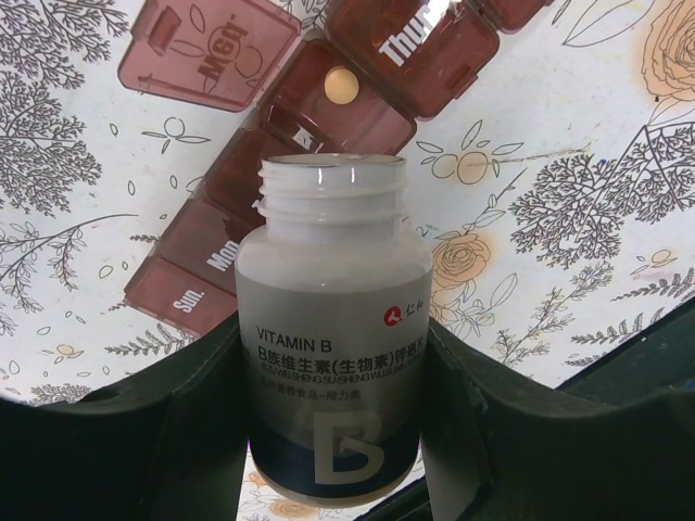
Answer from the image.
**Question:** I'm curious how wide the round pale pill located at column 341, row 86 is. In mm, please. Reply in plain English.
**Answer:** Width-wise, the round pale pill located at column 341, row 86 comes in at 11 mm.

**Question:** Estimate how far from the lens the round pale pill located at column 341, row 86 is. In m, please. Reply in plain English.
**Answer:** The distance from the camera to the round pale pill located at column 341, row 86 is 0.125 m.

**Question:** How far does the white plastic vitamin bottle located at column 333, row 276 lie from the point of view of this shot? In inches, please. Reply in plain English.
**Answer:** Relative to the camera, the white plastic vitamin bottle located at column 333, row 276 sits at a depth of 3.4 in.

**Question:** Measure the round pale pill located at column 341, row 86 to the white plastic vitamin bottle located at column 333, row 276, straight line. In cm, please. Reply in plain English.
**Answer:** The distance separating the round pale pill located at column 341, row 86 and the white plastic vitamin bottle located at column 333, row 276 is roughly 6.7 cm.

